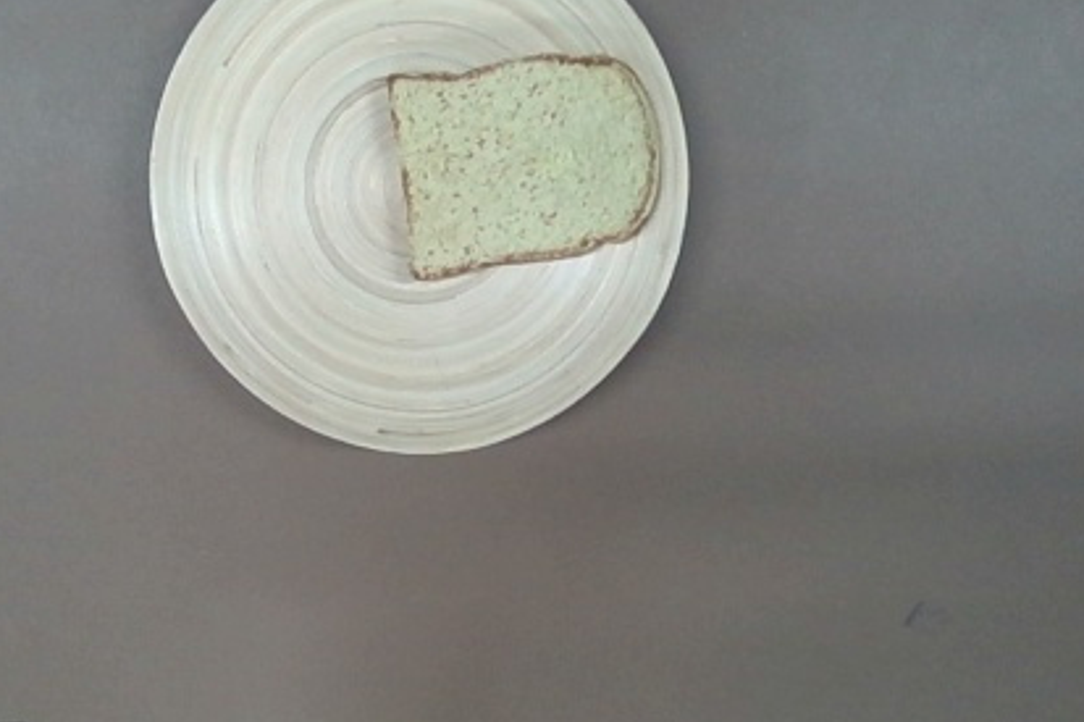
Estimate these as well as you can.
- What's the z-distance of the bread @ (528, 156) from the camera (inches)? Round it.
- 22 in
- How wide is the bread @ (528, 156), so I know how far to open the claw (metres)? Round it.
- 0.14 m
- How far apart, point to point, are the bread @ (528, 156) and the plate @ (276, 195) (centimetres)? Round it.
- 15 cm
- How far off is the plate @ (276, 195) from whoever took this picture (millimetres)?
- 594 mm
